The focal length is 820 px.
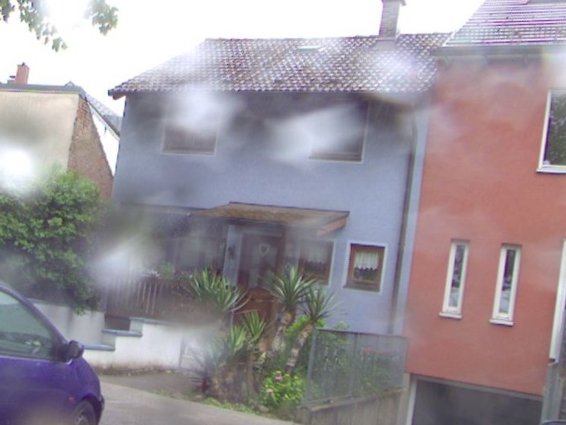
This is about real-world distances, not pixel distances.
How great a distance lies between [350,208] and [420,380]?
3573mm

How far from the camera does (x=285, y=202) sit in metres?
18.1

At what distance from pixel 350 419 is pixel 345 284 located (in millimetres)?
5287

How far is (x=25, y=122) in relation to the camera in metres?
21.1

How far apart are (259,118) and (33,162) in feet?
16.9

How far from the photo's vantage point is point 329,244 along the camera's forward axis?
17.7 meters

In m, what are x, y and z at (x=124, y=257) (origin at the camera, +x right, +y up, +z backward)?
(-3.80, -1.02, -19.66)

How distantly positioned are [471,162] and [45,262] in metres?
8.74

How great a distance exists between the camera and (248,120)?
61.3 ft

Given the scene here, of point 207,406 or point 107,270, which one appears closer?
point 207,406

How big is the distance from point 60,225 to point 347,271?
6.04 metres

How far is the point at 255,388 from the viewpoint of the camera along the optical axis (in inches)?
484

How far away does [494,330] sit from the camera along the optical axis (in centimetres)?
1647

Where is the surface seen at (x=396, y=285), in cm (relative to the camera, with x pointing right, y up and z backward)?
(215, -140, -1701)

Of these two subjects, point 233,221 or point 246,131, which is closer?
point 233,221

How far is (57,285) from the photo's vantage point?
1699cm

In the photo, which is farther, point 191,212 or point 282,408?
point 191,212

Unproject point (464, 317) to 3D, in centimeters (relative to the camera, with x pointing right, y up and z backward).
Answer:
(333, -194, -1667)

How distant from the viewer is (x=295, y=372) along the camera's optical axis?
1283cm

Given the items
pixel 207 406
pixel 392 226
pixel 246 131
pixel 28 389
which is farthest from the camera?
pixel 246 131

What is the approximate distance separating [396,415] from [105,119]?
3955 cm

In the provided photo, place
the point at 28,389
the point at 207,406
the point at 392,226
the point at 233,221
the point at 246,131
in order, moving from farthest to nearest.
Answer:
the point at 246,131 → the point at 392,226 → the point at 233,221 → the point at 207,406 → the point at 28,389

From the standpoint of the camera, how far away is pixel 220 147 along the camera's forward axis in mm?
18761
